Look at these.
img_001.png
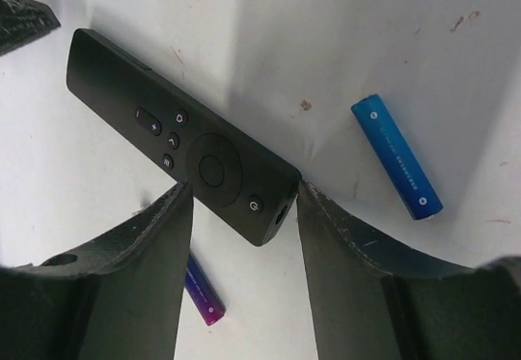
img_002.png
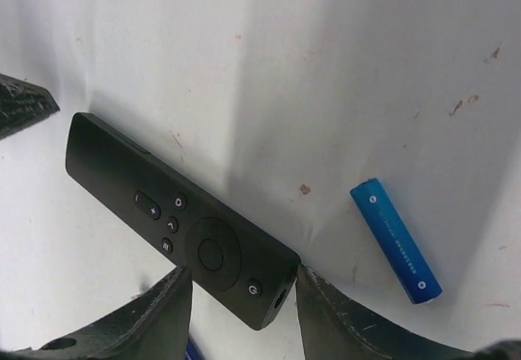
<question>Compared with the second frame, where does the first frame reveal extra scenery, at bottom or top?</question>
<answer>bottom</answer>
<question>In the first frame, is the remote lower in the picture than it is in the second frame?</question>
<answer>no</answer>
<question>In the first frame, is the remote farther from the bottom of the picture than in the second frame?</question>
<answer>yes</answer>
